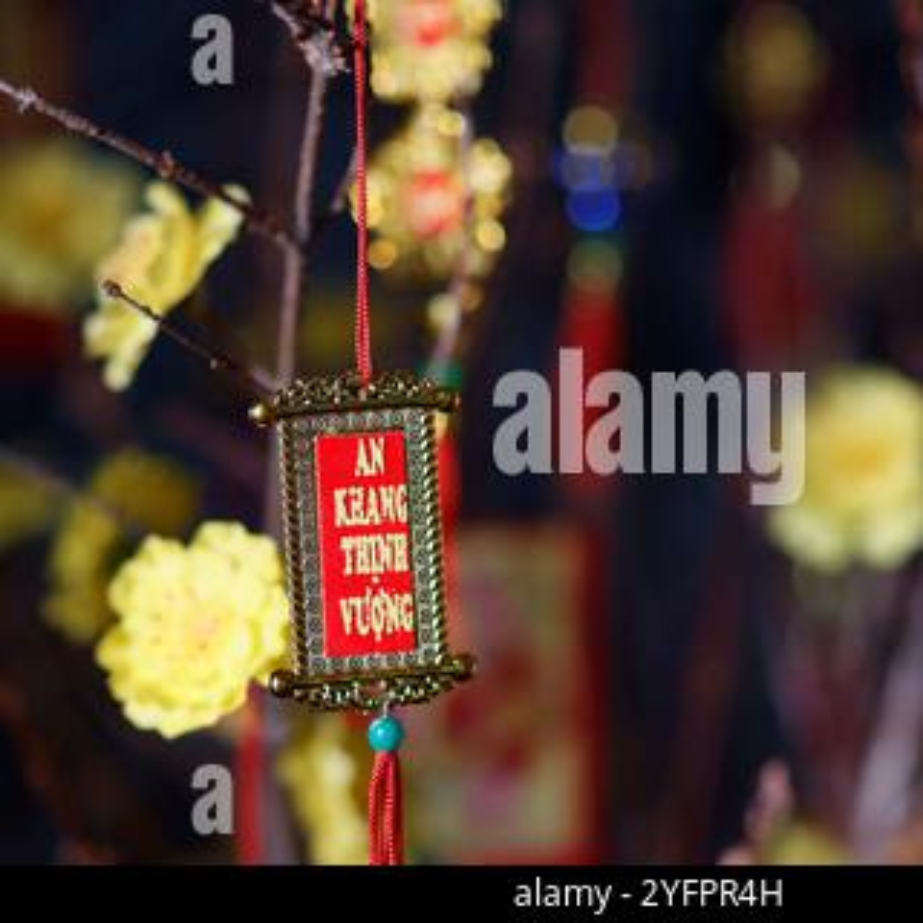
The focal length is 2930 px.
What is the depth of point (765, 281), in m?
0.857
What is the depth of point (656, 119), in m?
0.864
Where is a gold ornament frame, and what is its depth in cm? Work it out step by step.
Location: (304, 537)
Endpoints: (350, 373), (373, 708)
Span in pixels = √((373 - 350)² + (708 - 373)²) = 336 px
Real span ≈ 6.1 cm
Distance from the camera = focal length × real span / span in pixels = 2930 × 6.1 / 336 = 53.2 cm
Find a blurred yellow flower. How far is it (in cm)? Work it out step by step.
Location: (194, 627)
Endpoints: (137, 725), (252, 535)
Span in pixels = √((252 - 137)² + (725 - 535)²) = 222 px
Real span ≈ 4.1 cm
Distance from the camera = focal length × real span / span in pixels = 2930 × 4.1 / 222 = 54.1 cm
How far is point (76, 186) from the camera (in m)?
0.750
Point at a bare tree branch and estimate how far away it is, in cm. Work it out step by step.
Location: (194, 344)
Endpoints: (102, 286), (269, 393)
Span in pixels = √((269 - 102)² + (393 - 286)²) = 198 px
Real span ≈ 3.7 cm
Distance from the camera = focal length × real span / span in pixels = 2930 × 3.7 / 198 = 54.8 cm
